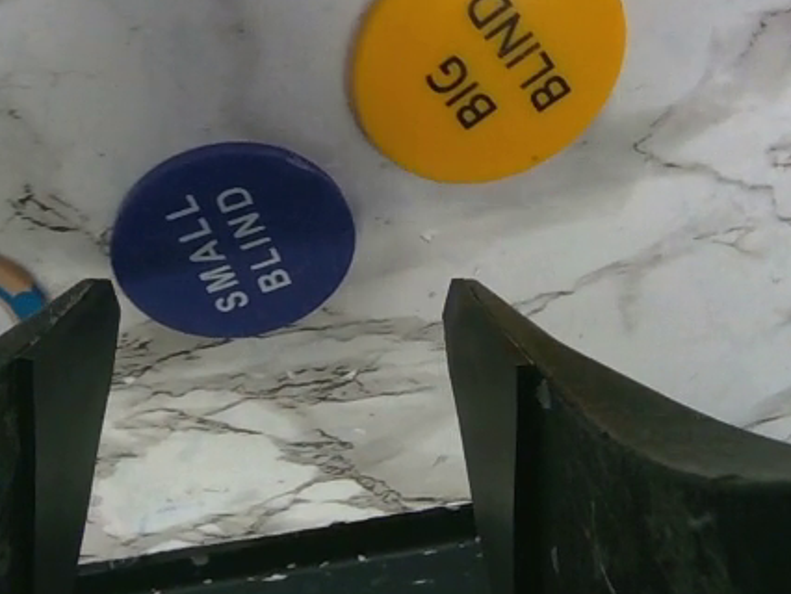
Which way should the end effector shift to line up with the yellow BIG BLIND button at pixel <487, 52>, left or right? Right.
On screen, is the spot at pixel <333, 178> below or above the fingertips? In the picture, the spot at pixel <333, 178> is above the fingertips.
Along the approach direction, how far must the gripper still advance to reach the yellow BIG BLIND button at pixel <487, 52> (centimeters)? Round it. 3 cm in the pointing direction.
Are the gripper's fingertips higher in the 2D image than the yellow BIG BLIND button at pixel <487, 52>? No.
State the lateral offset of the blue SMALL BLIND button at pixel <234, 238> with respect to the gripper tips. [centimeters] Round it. 1 cm left, approximately.
